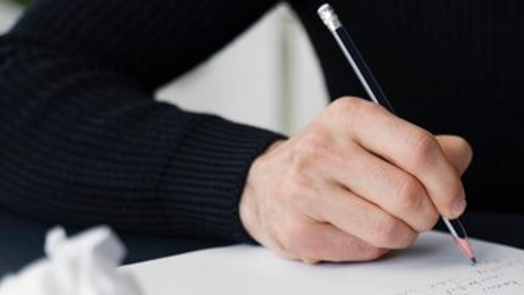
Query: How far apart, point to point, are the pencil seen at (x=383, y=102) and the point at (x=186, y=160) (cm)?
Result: Approx. 13.9 centimeters.
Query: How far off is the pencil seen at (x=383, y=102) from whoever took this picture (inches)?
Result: Approx. 42.2 inches.
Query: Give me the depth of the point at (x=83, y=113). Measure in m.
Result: Approx. 1.194 meters.
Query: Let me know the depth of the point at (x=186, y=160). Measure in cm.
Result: Approx. 114.3 centimeters.
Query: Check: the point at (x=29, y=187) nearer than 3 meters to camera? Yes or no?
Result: Yes.
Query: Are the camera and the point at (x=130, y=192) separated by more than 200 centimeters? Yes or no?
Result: No.
